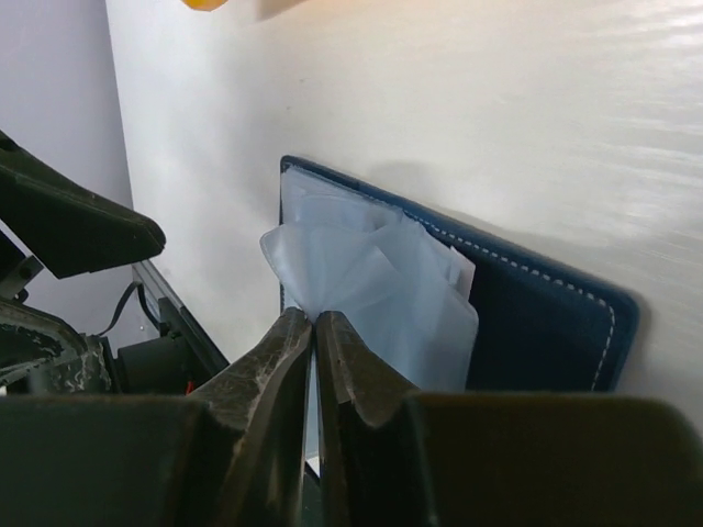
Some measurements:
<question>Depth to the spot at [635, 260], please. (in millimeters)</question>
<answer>From where the picture was taken, the spot at [635, 260] is about 104 millimeters away.</answer>
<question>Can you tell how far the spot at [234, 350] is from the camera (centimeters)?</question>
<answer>In camera coordinates, the spot at [234, 350] has a depth of 35.4 centimeters.</answer>
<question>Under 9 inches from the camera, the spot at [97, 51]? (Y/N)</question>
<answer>N</answer>
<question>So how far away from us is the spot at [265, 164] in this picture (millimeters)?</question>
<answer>In camera coordinates, the spot at [265, 164] has a depth of 249 millimeters.</answer>
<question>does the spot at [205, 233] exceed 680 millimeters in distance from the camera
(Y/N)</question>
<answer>N</answer>
